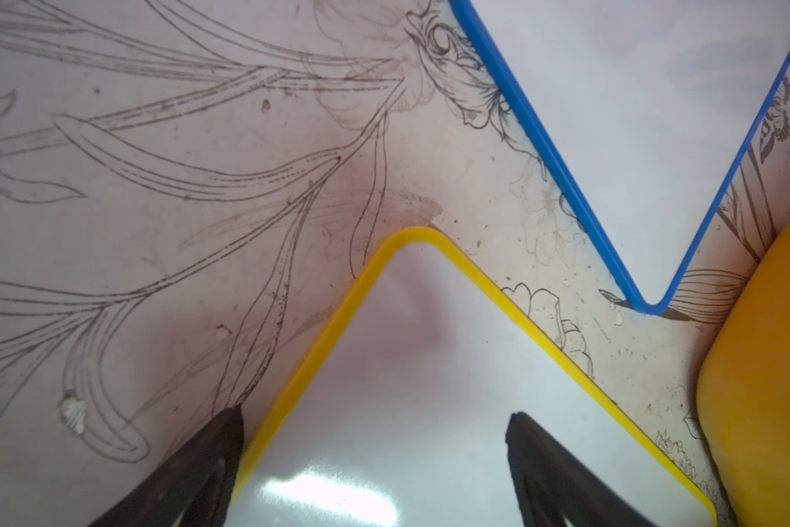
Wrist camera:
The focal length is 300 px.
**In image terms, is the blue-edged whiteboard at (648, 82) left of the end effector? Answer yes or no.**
no

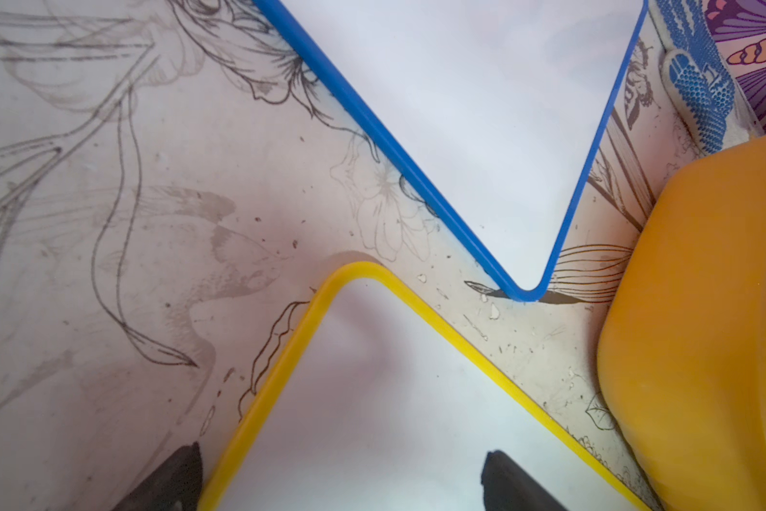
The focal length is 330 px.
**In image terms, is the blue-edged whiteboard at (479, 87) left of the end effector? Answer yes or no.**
no

